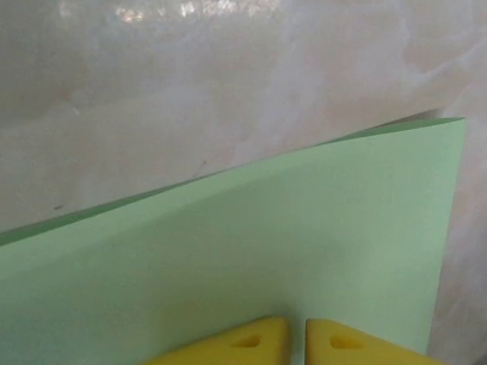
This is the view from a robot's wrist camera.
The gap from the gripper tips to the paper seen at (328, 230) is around 0.9 inches.
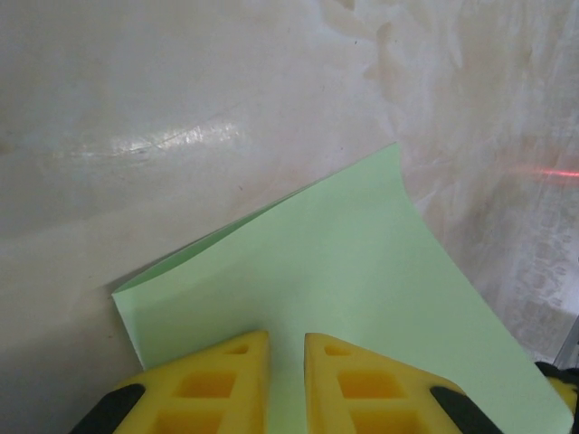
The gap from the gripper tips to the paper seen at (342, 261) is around 1.3 inches.
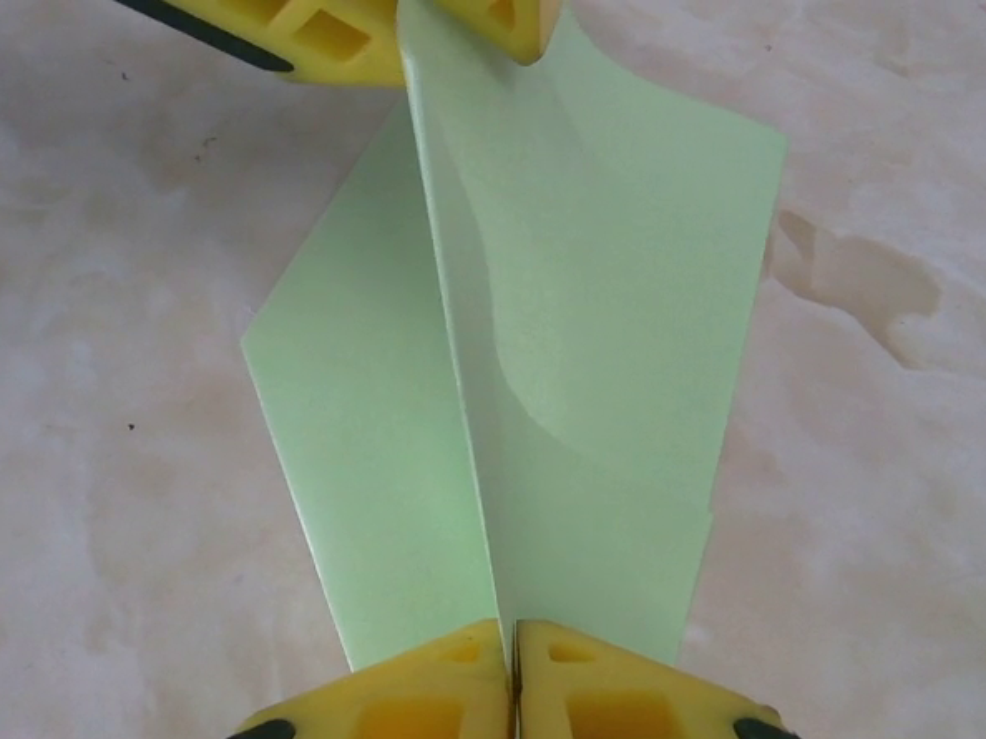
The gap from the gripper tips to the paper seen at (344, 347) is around 2.8 inches.
